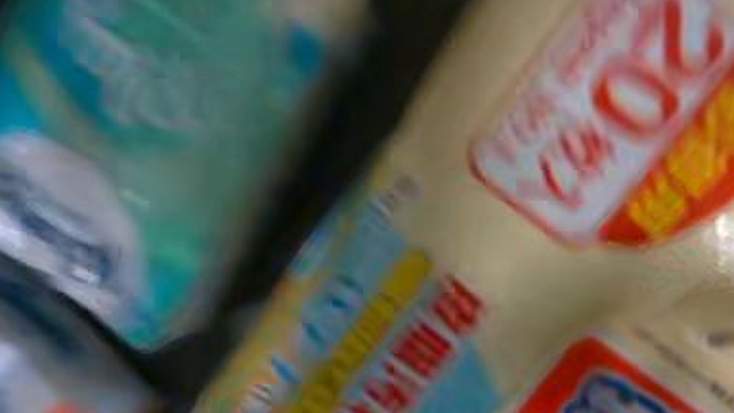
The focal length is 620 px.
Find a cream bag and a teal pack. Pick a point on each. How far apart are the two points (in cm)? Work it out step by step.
Cream bag: at (654, 260), depth ~ 9.1 cm
Teal pack: at (171, 46), depth ~ 9.7 cm
Gap across the image ~ 8.1 cm
Depth gap = 9.7 - 9.1 = 0.6 cm
Distance = sqrt(gap across the image**2 + depth gap**2) = sqrt(8.1**2 + 0.6**2) = 8.1 cm
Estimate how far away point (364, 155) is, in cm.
12.5
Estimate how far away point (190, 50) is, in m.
0.096
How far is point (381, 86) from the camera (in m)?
0.123
